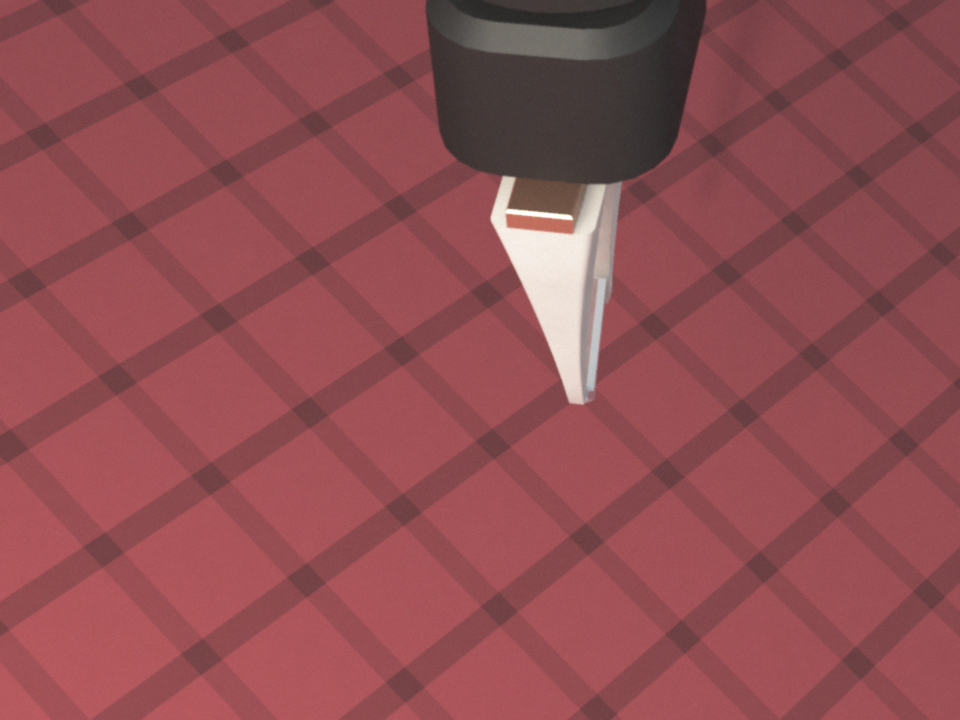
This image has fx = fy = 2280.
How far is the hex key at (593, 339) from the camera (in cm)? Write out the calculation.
Physical size ≈ 3.5 cm
Edges: (587, 402), (600, 278)
Size in the image = √((600 - 587)² + (402 - 278)²) = 125 px
Depth = focal length × physical size / size in the image = 2280 × 3.5 / 125 = 63.8 cm
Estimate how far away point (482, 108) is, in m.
0.51
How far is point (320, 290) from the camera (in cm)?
75.9
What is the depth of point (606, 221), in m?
0.61
